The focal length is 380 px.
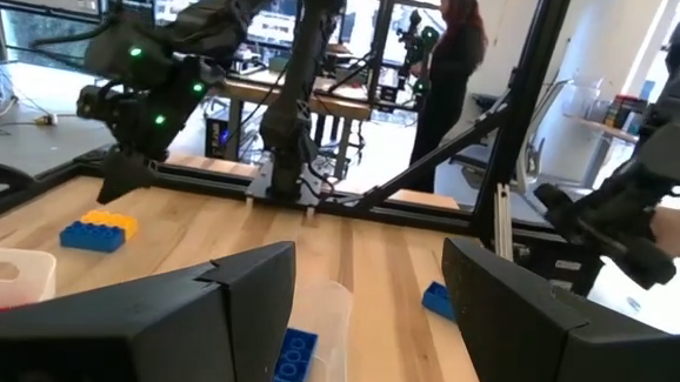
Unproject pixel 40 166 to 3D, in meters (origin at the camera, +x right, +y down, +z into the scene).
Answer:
(-1.980, -0.163, 2.455)

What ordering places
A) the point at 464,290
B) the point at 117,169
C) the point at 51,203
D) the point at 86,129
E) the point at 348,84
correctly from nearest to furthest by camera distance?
the point at 464,290 < the point at 117,169 < the point at 51,203 < the point at 348,84 < the point at 86,129

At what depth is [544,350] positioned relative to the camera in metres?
0.06

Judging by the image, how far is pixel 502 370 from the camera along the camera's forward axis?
7.6cm

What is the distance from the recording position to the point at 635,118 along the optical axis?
3.41 metres

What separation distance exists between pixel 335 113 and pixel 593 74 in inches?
128.39

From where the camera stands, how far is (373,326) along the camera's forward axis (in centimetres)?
44.1

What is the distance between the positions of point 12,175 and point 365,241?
21.26 inches

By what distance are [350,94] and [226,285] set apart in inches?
82.86

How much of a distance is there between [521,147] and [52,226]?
72.3 cm

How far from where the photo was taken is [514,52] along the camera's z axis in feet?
13.92

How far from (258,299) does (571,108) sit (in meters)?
4.52

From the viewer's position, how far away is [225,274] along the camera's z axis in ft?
0.24

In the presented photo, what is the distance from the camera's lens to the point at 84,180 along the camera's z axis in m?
0.65

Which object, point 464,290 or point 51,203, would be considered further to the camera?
point 51,203

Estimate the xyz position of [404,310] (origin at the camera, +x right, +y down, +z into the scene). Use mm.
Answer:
(79, 149, 476)

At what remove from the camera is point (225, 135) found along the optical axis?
8.003 feet

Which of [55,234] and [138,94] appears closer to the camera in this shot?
[138,94]

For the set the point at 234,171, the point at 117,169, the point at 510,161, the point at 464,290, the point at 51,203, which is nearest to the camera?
the point at 464,290

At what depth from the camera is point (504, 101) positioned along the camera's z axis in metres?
0.63

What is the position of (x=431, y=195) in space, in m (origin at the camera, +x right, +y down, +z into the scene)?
(0.198, 0.010, 0.836)

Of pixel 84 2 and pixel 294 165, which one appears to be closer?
pixel 294 165

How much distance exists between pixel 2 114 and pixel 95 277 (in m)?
3.86
